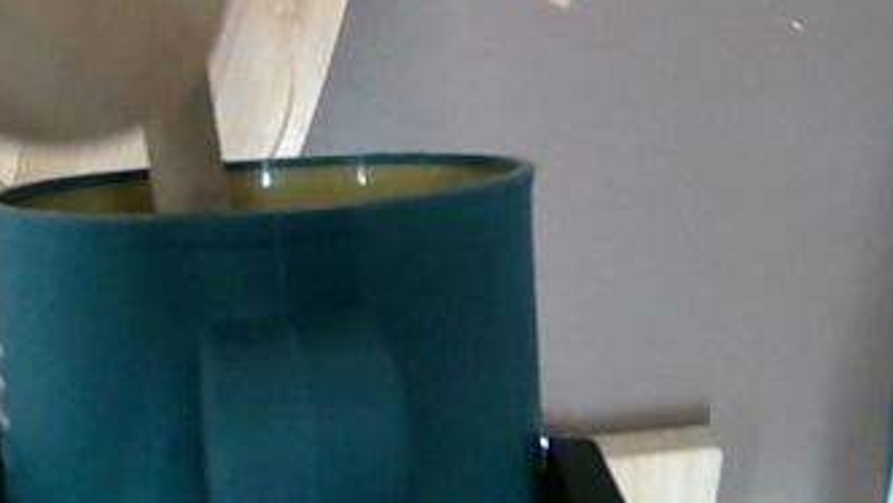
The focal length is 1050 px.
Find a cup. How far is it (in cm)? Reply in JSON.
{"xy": [270, 418], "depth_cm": 10.1}
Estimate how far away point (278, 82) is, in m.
0.37
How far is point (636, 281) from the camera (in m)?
0.43
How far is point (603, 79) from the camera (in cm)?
39.6
